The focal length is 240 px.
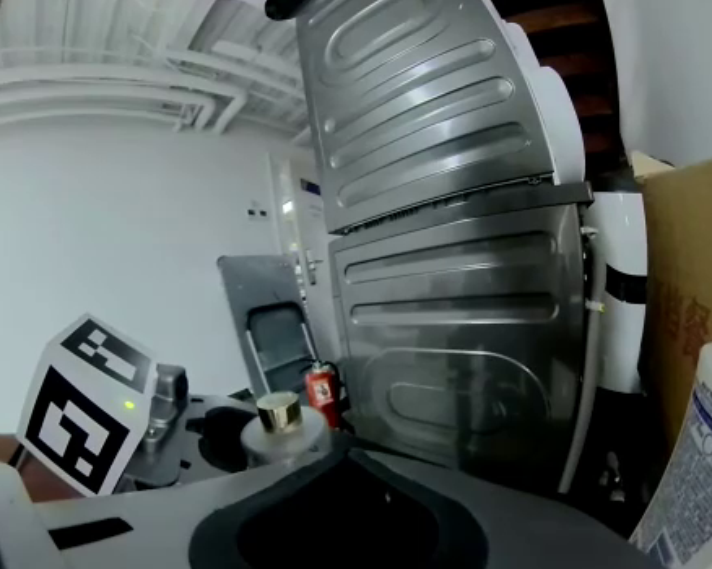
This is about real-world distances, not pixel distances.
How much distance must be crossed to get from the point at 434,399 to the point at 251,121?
2652mm

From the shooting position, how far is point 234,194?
6.102 feet

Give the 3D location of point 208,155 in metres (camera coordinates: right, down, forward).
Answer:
(-1.142, -1.075, 1.718)

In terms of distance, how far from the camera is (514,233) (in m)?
0.349

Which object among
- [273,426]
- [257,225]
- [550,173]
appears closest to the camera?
[273,426]

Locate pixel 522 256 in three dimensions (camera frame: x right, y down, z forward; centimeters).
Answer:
(25.5, -5.1, 34.3)

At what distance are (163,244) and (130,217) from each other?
285 millimetres

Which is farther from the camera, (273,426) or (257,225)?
(257,225)

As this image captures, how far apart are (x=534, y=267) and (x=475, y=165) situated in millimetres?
187

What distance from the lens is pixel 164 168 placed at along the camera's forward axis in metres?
1.445

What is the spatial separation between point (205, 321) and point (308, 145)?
207.4 centimetres

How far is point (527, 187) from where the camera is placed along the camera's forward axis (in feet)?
1.090

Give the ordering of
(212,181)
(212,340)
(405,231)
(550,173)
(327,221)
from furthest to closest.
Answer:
(212,181) > (212,340) > (327,221) > (405,231) > (550,173)

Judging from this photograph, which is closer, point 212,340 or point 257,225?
point 212,340

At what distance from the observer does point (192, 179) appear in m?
1.603

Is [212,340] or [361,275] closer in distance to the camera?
[361,275]

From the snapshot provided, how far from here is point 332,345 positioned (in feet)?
7.488

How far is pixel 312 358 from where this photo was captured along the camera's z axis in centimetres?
190.3

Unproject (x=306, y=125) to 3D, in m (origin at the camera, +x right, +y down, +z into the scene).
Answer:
(-0.492, -1.669, 2.387)

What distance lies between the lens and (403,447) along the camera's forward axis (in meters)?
0.496

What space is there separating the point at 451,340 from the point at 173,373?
418 mm

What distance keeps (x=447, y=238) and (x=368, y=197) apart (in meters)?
0.188

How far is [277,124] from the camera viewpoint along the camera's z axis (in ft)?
7.300
